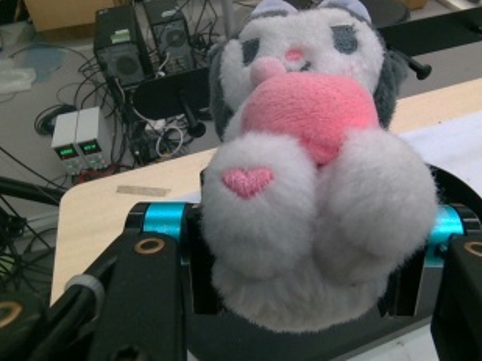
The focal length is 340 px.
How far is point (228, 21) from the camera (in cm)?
168.5
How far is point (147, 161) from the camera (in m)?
1.361
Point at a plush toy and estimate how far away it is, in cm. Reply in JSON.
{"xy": [318, 193], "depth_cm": 5.9}
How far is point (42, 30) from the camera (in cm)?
203.9
